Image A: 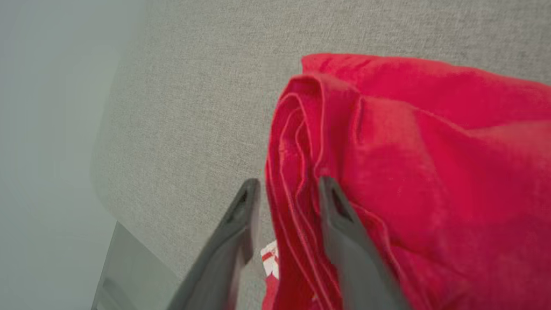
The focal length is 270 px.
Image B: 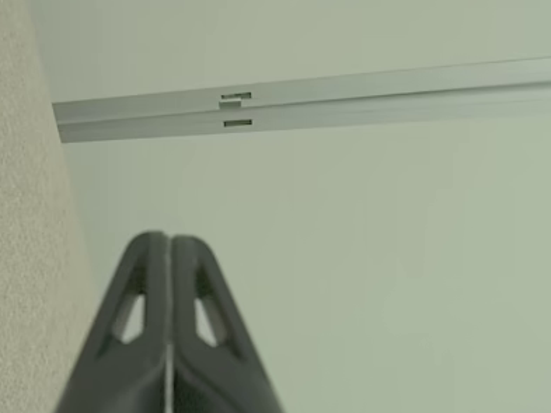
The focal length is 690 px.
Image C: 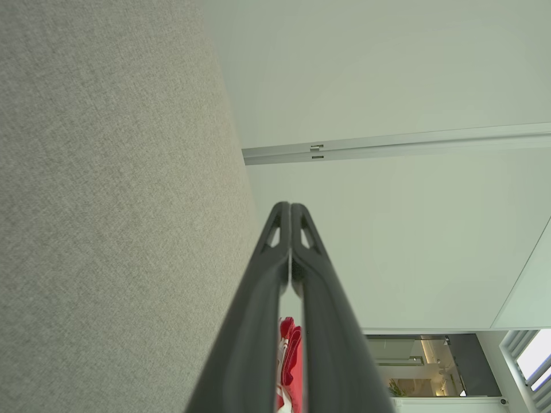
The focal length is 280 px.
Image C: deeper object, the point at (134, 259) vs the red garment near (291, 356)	The red garment near (291, 356).
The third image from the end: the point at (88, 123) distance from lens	0.51 meters.
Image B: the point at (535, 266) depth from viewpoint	1.01 meters.
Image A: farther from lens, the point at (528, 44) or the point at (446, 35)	The point at (446, 35).
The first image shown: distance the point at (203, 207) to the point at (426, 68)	0.19 meters.
